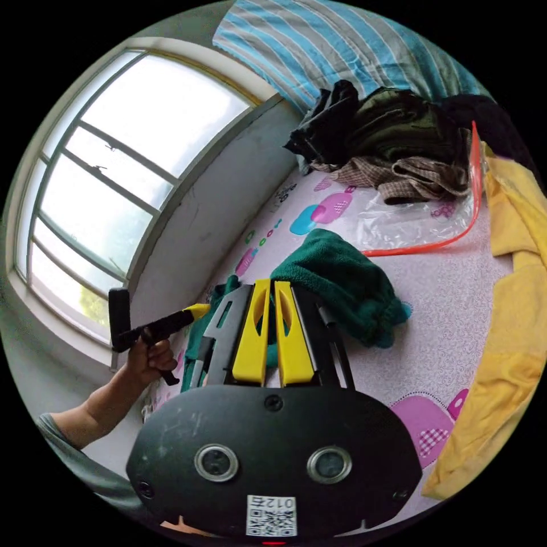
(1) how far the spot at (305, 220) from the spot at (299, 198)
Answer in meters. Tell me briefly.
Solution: It's about 0.185 m.
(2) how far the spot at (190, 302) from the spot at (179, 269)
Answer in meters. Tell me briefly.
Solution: It's about 0.245 m.
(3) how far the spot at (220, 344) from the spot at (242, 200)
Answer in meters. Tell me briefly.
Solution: It's about 0.931 m.
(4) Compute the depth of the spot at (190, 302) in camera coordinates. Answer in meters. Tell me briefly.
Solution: Depth: 0.994 m.
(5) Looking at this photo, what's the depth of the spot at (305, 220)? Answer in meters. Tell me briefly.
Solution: Somewhere near 0.510 m.
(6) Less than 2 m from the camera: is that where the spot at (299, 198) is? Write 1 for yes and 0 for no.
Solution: 1
